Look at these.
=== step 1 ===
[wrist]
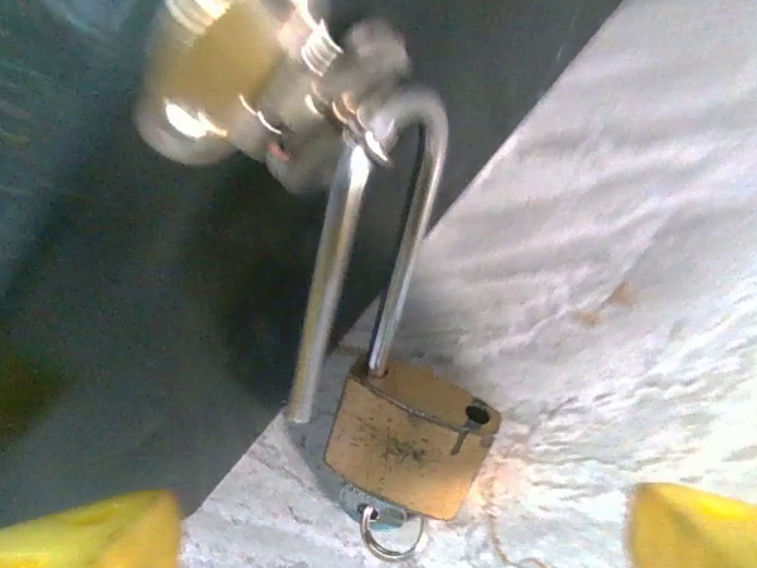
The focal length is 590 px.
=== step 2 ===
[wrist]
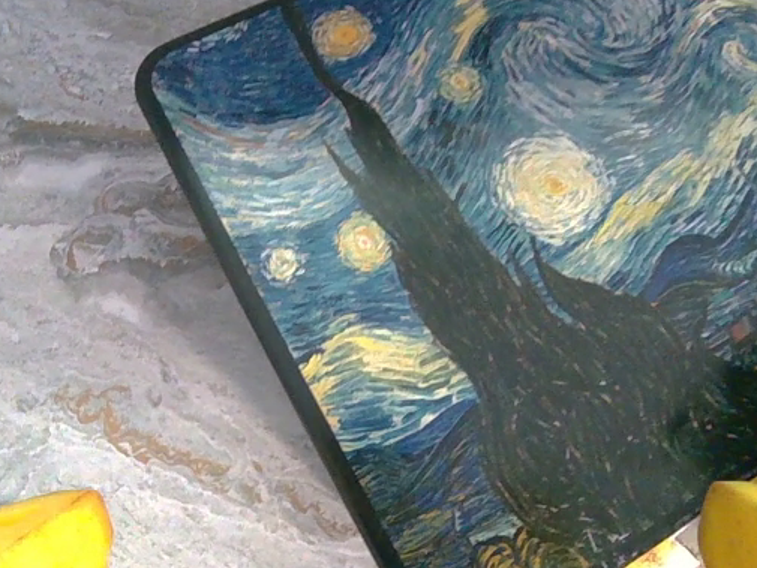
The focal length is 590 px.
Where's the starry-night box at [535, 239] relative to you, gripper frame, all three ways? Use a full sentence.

From the current fingertip position, the starry-night box at [535, 239] is reached by moving 1.4 inches to the right, 0.7 inches up and 3.2 inches forward.

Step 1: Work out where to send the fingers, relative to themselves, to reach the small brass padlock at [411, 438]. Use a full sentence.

Reaching the small brass padlock at [411, 438] means the fingers travel 0.1 inches to the right, 0.0 inches up and 0.7 inches forward.

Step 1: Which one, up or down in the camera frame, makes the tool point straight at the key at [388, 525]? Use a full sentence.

In the camera picture, the vertical way to aim at the key at [388, 525] is down.

